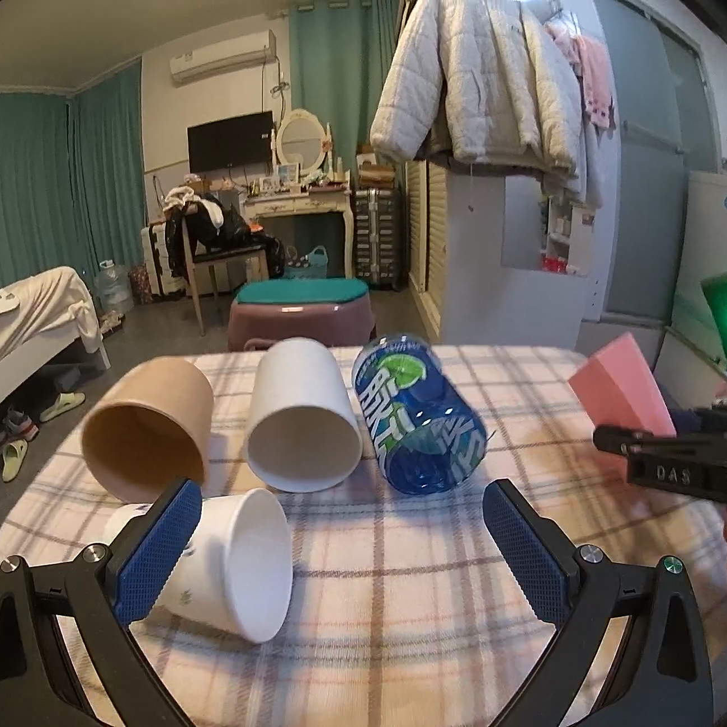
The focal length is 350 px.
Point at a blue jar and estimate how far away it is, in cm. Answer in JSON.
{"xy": [418, 414], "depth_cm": 18.6}
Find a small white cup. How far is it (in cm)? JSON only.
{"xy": [236, 565], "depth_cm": 11.7}
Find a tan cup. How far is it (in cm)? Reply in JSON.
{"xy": [150, 428], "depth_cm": 25.6}
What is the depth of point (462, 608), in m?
0.141
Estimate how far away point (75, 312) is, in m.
1.227
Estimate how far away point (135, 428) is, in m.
0.241
